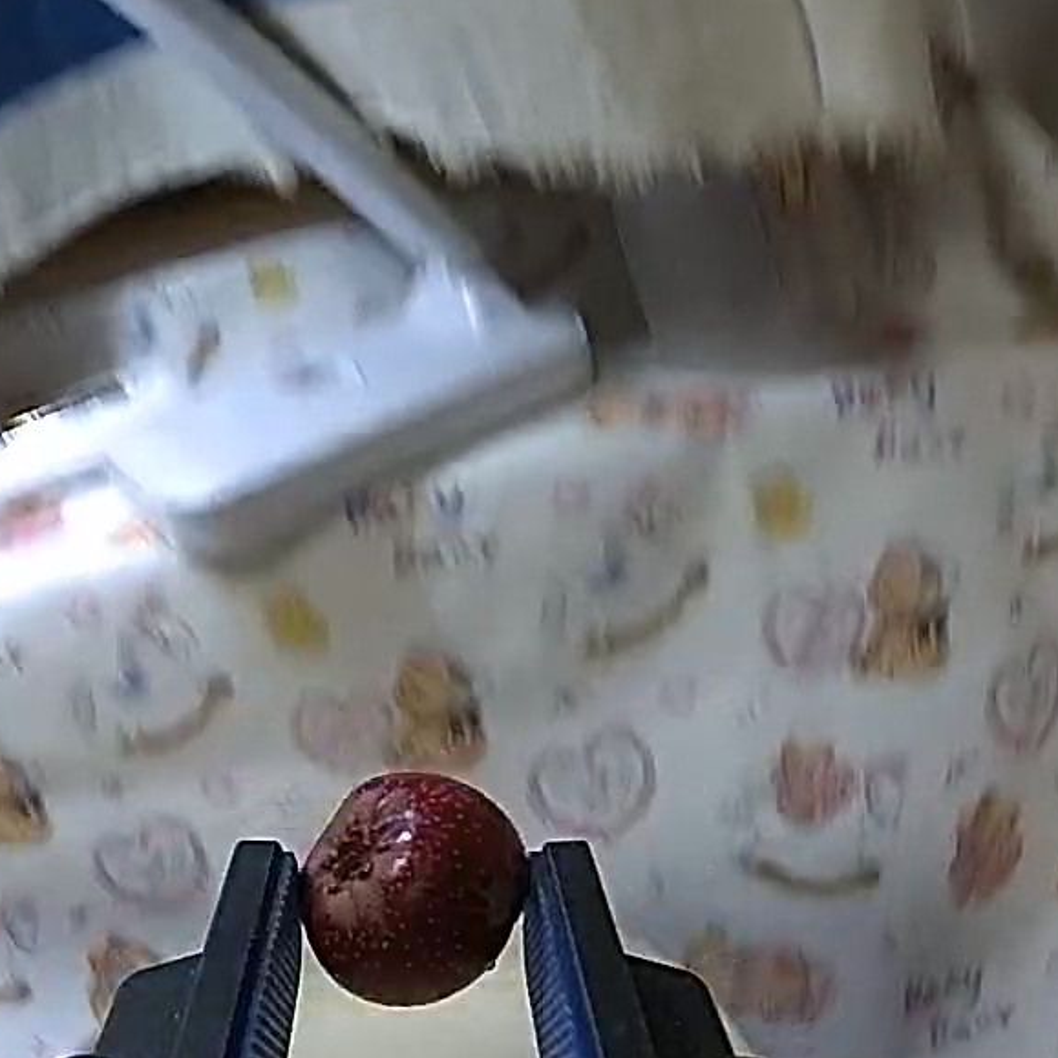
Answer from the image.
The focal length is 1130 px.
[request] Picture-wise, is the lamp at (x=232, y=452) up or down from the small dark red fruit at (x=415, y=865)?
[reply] up
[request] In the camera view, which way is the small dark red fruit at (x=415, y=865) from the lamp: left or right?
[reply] right
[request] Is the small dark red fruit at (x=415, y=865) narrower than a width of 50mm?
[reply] yep
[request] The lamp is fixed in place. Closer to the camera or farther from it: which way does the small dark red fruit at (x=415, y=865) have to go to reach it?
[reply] farther
